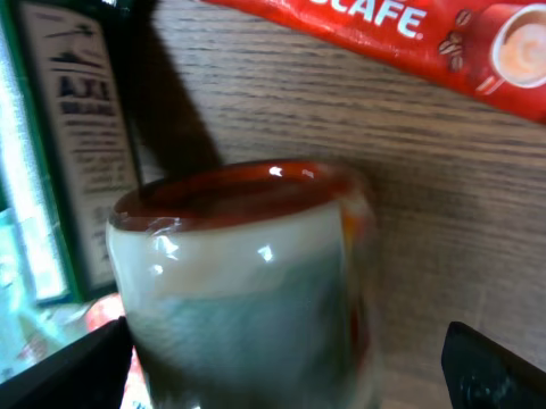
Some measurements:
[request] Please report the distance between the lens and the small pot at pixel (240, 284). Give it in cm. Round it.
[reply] 7
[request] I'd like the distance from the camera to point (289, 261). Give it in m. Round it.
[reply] 0.07
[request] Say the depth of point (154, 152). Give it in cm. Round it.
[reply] 14
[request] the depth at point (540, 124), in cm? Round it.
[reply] 9
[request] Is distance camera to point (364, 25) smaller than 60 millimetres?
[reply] No.
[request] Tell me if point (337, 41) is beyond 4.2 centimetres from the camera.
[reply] Yes.
